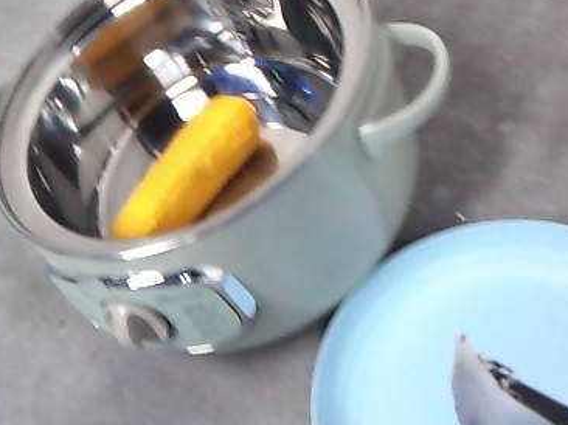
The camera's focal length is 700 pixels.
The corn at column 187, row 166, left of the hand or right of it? left
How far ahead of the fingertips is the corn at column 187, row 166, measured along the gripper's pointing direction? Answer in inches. 11.7 in
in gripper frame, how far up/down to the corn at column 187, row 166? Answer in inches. down by 1.7 in
